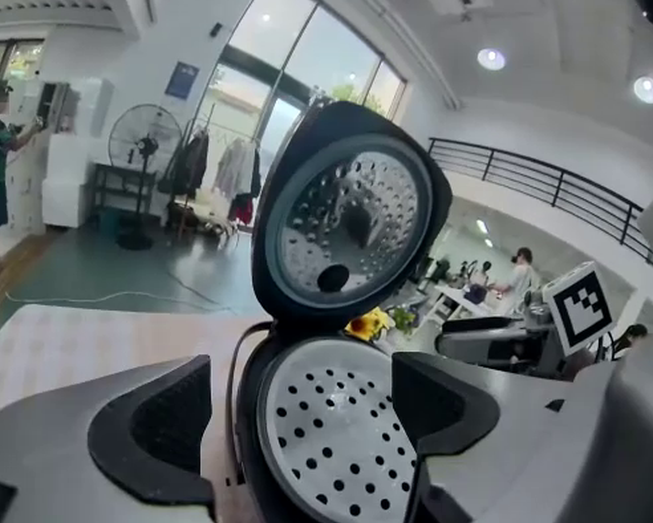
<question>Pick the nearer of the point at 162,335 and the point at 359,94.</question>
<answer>point at 162,335</answer>
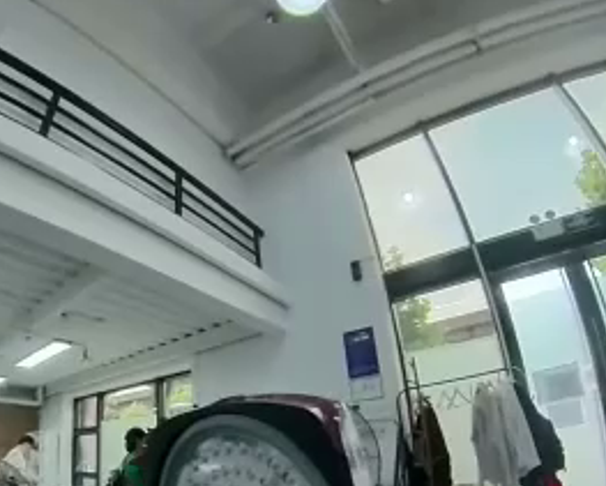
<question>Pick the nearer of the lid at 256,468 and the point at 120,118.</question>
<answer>lid at 256,468</answer>
